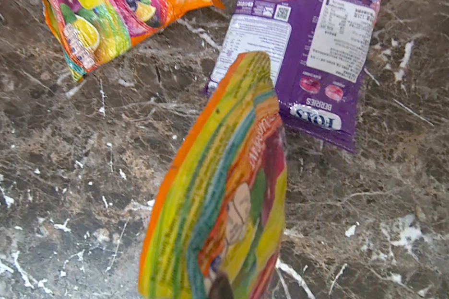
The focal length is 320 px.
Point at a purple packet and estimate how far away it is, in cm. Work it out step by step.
Location: (308, 6)
Opposite edges: (230, 20), (365, 60)
Apparent size = sqrt((365 - 230)^2 + (60 - 20)^2) = 141 px
Physical size: about 11.9 cm
Depth = focal length * physical size / apparent size = 320 * 11.9 / 141 = 27.0 cm
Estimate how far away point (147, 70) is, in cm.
30.7
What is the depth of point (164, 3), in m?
0.28
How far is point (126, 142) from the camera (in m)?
0.30
